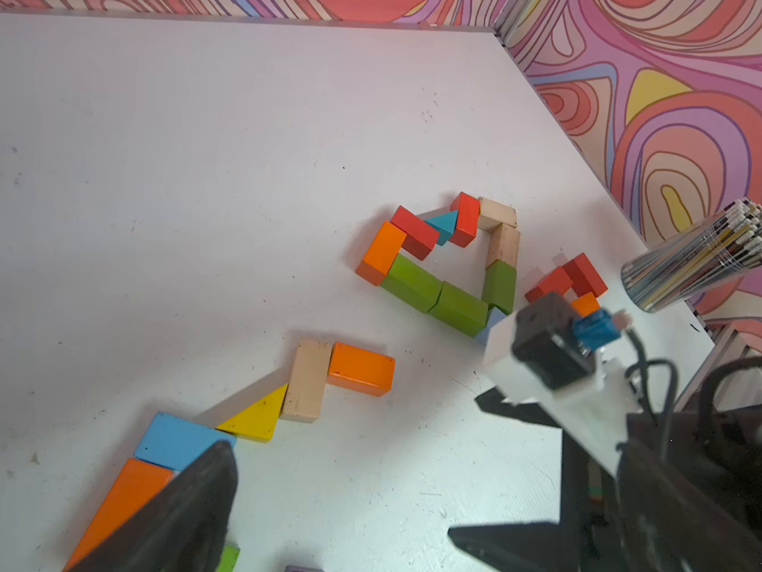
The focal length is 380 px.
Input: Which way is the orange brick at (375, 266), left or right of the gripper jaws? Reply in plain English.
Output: Should be left.
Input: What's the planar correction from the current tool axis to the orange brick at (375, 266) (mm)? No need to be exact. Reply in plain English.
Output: The alignment correction needed for the orange brick at (375, 266) in the gripper's frame is 48 mm left and 112 mm down.
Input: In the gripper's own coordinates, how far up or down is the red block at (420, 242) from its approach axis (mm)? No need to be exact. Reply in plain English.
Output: The gripper's vertical error to the red block at (420, 242), expressed in its own frame, is 110 mm down.
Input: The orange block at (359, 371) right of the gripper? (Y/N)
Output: N
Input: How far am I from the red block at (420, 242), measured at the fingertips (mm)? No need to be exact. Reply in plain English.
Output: I estimate 352 mm.
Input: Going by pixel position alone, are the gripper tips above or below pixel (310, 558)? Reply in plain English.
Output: The gripper tips appear above pixel (310, 558) in the frame.
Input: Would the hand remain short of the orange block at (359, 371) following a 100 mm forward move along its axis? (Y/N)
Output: Y
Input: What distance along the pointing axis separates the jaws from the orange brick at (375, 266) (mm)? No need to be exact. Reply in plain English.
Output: That'd be 286 mm.
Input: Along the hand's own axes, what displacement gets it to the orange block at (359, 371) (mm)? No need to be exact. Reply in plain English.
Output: It's 55 mm left, 162 mm down and 197 mm forward.
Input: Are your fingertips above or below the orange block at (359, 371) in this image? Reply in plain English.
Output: In the image, the fingertips are below the orange block at (359, 371).
